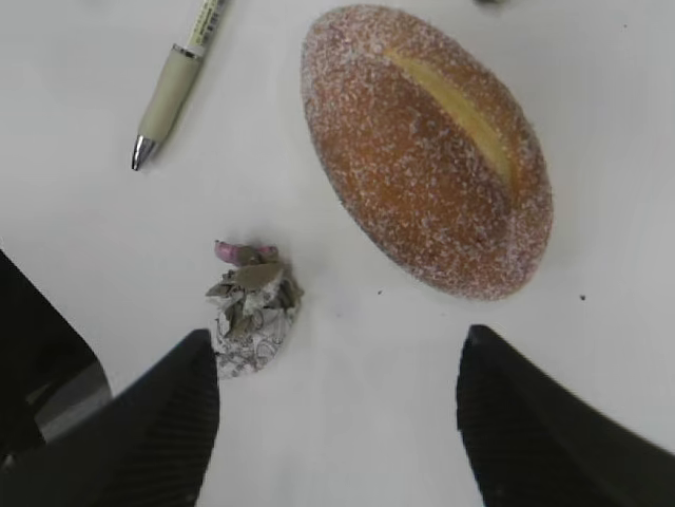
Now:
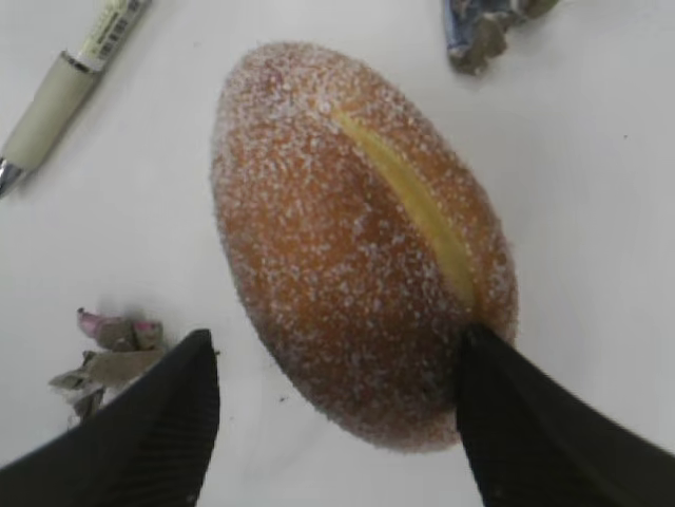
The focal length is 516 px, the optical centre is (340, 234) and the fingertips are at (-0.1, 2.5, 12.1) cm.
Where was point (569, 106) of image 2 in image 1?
[576, 12]
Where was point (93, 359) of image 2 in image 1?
[235, 273]
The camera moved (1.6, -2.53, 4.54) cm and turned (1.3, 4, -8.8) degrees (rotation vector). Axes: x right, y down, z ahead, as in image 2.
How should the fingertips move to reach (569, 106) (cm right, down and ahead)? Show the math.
Same point in image 1: (576, 12)
Lens distortion: small
Without the rotation = (576, 12) rotated by (-1.3, -4, 8.8) degrees = (561, 67)
Parallax in y = 67 - 106 = -39 px
Pixels from centre = 67 - 234 = -167 px
Depth = (focal length * move down - pixels from centre * move ahead) / parallax = (516 * (-2.53) - (-167) * 4.54) / (-39) = (-1305.48 - (-758.18)) / (-39) = -547.3 / (-39) = 14.0 cm
Right of the camera = (x - centre x) * depth / focal length = (569 - 340) * 14.0 / 516 = 6.2 cm
Down from the camera = (y - centre y) * depth / focal length = (106 - 234) * 14.0 / 516 = -3.5 cm
Offset = (right, down, depth) - fingertips = (6.2, -3.5, 14.0) - (-0.1, 2.5, 12.1) = (6.3, -6.0, 1.9) cm
Would closing now pinch that exact spot? no
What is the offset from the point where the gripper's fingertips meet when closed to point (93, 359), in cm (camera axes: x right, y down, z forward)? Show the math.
Same point in image 1: (235, 273)
Lens distortion: small
Without the rotation = (235, 273) rotated by (-1.3, -4, 8.8) degrees = (191, 266)
Parallax in x = 191 - 93 = 98 px
Pixels from centre = 191 - 340 = -149 px
Depth = (focal length * move right - pixels from centre * move ahead) / parallax = (516 * 1.6 - (-149) * 4.54) / 98 = (825.6 - (-676.46)) / 98 = 1502.06 / 98 = 15.3 cm
Right of the camera = (x - centre x) * depth / focal length = (93 - 340) * 15.3 / 516 = -7.3 cm
Down from the camera = (y - centre y) * depth / focal length = (359 - 234) * 15.3 / 516 = 3.7 cm
Offset = (right, down, depth) - fingertips = (-7.3, 3.7, 15.3) - (-0.1, 2.5, 12.1) = (-7.2, 1.2, 3.2) cm
Would closing now pinch that exact spot? no
